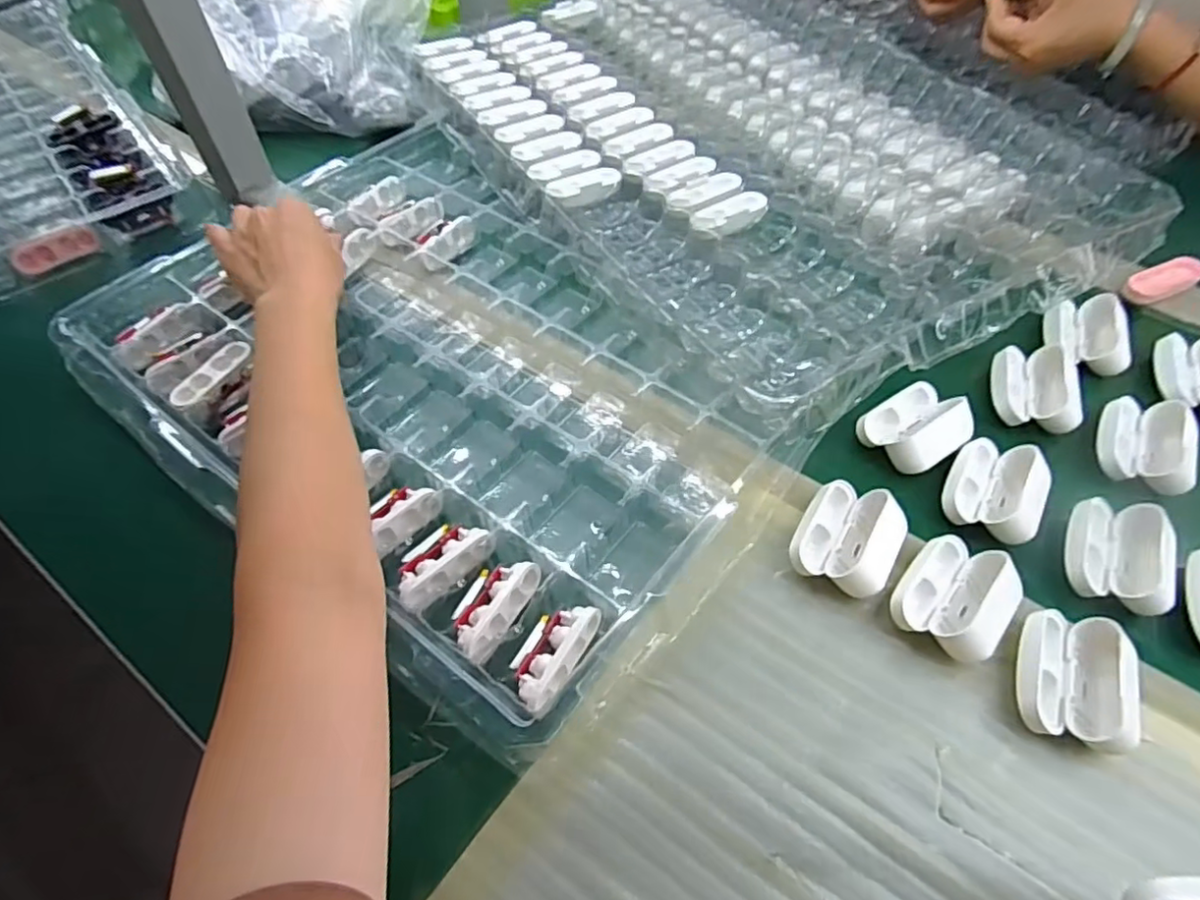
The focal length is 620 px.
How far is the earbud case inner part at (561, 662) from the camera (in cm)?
32.5
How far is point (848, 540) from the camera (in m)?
0.34
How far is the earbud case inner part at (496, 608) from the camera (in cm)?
33.8
